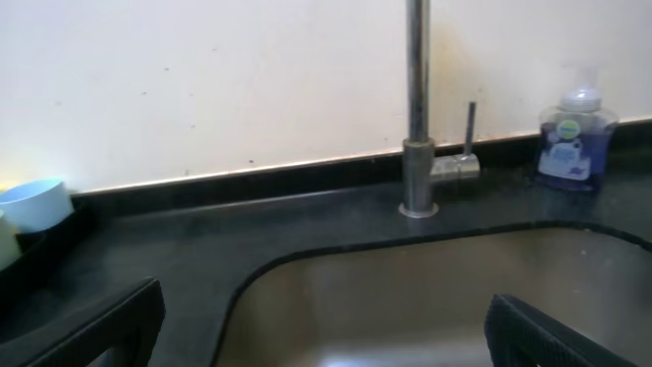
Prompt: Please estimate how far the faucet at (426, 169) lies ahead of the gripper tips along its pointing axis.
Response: 293 millimeters

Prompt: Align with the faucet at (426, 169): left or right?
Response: Right

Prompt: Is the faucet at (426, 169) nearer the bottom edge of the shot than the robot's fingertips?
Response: No

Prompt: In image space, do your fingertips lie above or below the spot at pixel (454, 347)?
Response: Above

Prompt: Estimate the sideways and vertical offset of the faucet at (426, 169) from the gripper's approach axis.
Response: Right by 116 millimeters and down by 95 millimeters

